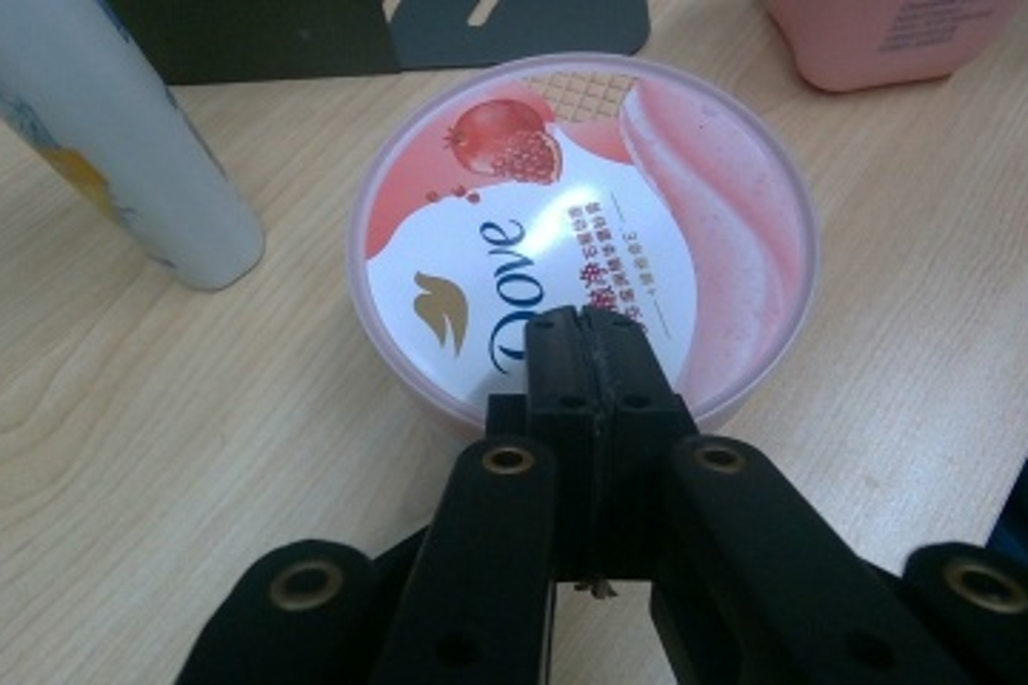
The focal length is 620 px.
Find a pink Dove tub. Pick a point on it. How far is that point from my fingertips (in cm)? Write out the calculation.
Where the fingertips would meet: pixel (572, 384), depth ≈ 11.4 cm
Pink Dove tub: pixel (583, 184), depth ≈ 12.0 cm
Ahead = object depth - fingertip depth = 12.0 - 11.4 = 0.6 cm
Right of the fingertips ≈ 0.3 cm
Down from the fingertips ≈ -3.8 cm
Total distance = √(ahead² + right² + down²) = √(0.6² + 0.3² + (-3.8)²) = 3.9 cm
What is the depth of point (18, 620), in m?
0.168
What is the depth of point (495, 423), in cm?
8.7
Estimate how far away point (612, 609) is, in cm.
16.1
